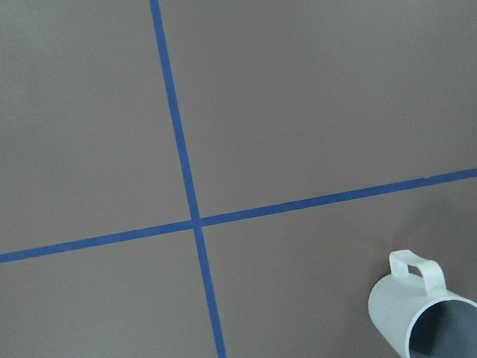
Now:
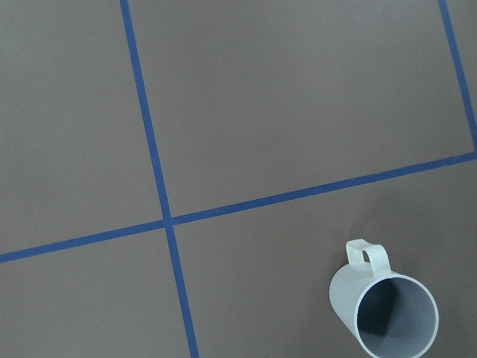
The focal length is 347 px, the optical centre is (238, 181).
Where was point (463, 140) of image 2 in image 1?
out of view
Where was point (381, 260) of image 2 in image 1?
[437, 279]
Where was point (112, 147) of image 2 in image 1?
[137, 140]
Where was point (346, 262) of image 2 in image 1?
[388, 273]
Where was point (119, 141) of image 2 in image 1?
[145, 134]
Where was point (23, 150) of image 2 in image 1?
[41, 141]
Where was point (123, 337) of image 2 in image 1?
[147, 342]
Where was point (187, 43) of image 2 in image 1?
[220, 26]
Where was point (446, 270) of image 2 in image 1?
out of view
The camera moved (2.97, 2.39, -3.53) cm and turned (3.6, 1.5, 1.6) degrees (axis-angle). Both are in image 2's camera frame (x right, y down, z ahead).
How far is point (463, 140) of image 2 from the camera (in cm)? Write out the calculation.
In image 1: out of view, so can't triangulate
Estimated depth ≈ 43.7 cm
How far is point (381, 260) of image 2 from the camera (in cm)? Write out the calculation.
In image 1: (437, 279)
Lens distortion: small
With the camera's turn undone = (437, 279) rotated by (-3.6, -1.5, -1.6) degrees = (432, 296)
Shift in x = 432 - 381 = 51 px
Pixels from centre = 432 - 238 = 194 px
Depth = (focal length × move right - pixels from centre × move ahead) / shift = (347 × 2.97 - 194 × (-3.53)) / 51 = (1030.59 - (-684.82)) / 51 = 1715.41 / 51 = 33.6 cm
